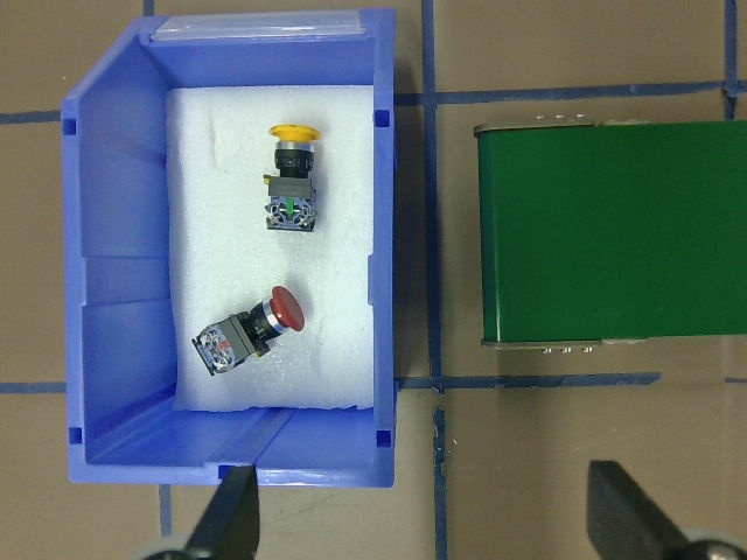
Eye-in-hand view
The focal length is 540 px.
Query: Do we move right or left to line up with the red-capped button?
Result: Confirmed: left.
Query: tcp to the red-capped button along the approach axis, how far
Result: I'd say 242 mm.
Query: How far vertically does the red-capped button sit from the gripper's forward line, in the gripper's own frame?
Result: Estimate: 10 mm up.
